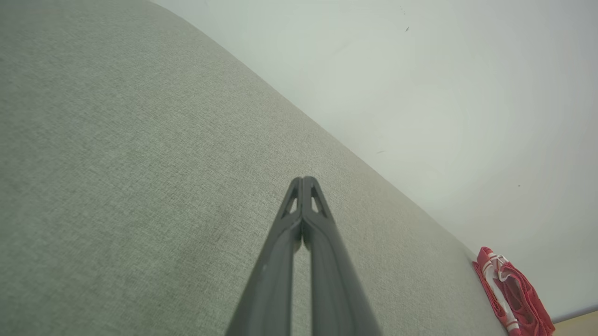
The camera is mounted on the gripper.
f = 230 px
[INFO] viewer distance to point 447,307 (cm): 30.6
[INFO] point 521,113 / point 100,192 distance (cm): 82.8
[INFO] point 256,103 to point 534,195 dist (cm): 88.3
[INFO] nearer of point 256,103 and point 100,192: point 100,192
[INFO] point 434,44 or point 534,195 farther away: point 534,195
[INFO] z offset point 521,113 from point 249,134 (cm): 28.9
